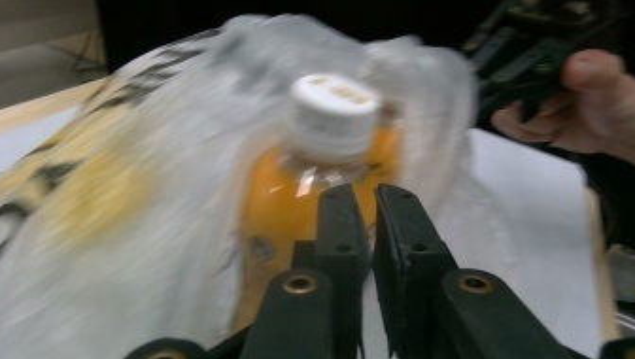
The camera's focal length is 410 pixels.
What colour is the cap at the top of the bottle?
The cap is white.

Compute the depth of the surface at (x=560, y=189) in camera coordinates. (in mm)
The depth is 461 millimeters.

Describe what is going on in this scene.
A wrist or hand-held camera looks past dark gripper jaws at a bottle of orange liquid in or beside a crinkled plastic bag on a light tabletop. At the upper right, a person's hand is next to another dark mechanical device. The image is somewhat blurry.

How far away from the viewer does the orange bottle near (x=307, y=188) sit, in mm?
That's 124 millimeters.

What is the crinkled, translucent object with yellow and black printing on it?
It is a plastic bag.

